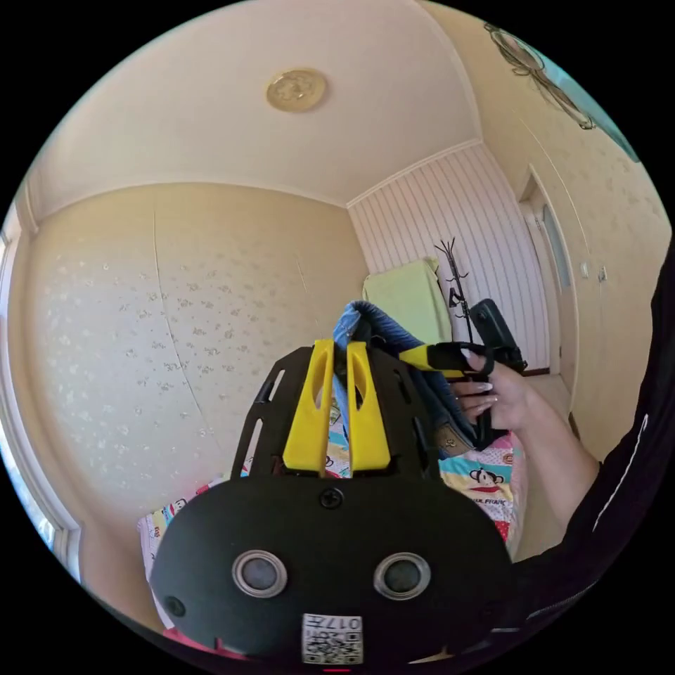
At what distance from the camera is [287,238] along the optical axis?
2.219 metres

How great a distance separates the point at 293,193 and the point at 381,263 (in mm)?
1784

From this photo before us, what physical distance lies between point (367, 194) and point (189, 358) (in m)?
3.554

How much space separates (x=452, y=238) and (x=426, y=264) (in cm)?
57.4

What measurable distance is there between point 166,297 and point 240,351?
2.730 ft

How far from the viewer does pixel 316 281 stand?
2.489m

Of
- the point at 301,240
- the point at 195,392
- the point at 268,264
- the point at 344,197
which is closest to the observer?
the point at 195,392

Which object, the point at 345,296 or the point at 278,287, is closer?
the point at 278,287

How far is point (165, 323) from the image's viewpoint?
48.57 inches

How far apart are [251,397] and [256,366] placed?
301mm

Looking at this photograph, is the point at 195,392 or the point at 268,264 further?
the point at 268,264

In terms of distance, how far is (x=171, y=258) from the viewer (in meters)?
1.263

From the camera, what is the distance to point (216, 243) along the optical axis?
158.6cm

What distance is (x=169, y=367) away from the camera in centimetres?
123.0

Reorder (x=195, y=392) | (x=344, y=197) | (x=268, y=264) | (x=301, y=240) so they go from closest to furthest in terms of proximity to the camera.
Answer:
(x=195, y=392) < (x=268, y=264) < (x=301, y=240) < (x=344, y=197)

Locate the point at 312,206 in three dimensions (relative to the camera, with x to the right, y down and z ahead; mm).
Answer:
(-406, -2078, 2571)

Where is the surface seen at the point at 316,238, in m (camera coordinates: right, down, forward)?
(-0.320, -1.485, 2.573)

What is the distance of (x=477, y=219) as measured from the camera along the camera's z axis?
79.91 inches

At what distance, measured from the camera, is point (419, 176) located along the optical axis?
227.1 centimetres

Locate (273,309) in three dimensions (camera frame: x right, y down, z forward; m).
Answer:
(-0.701, -0.367, 2.014)

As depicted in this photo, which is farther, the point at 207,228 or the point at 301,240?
the point at 301,240

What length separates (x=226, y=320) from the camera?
1638 mm

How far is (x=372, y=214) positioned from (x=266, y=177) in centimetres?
184.3
